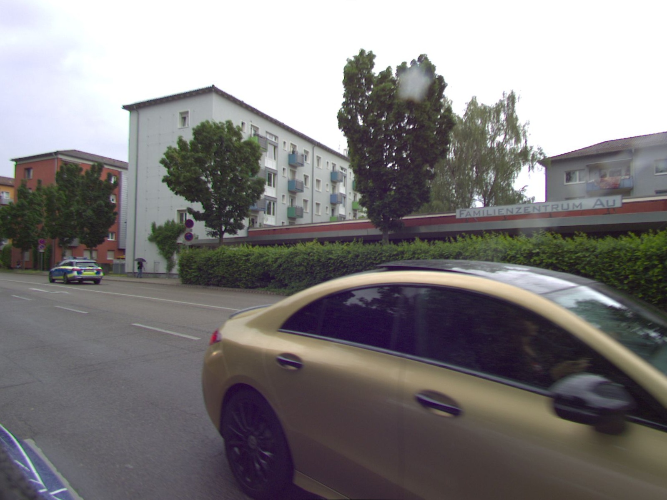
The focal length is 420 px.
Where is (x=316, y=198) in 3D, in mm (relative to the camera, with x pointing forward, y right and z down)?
(49464, -1981, -5999)

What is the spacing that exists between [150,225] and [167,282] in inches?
289

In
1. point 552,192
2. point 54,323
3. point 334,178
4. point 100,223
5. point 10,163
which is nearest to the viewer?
point 54,323

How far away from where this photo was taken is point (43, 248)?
48438 mm

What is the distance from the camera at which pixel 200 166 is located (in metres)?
25.8

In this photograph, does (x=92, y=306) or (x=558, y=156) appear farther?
(x=558, y=156)

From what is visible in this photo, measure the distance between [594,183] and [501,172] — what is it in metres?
10.7

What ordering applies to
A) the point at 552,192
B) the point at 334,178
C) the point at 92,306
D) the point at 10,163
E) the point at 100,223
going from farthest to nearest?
1. the point at 10,163
2. the point at 334,178
3. the point at 552,192
4. the point at 100,223
5. the point at 92,306

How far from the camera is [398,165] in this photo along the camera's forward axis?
17514 mm

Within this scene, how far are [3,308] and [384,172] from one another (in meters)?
13.8

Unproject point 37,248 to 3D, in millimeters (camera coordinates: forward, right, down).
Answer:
(52822, -36154, -226)

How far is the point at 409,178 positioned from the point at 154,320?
35.4 ft

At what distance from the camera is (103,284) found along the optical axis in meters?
26.2

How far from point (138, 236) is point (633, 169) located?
4638 centimetres

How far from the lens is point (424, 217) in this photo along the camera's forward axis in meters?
20.9

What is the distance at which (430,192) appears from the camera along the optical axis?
1801 cm

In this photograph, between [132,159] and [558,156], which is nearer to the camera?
[132,159]

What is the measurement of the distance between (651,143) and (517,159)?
37.9ft

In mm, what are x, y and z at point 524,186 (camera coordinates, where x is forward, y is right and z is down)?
(34503, 16201, -5236)

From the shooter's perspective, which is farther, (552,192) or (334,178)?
(334,178)

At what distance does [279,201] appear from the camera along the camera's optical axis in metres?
42.9

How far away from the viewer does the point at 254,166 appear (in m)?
27.1

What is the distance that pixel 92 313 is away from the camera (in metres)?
12.1
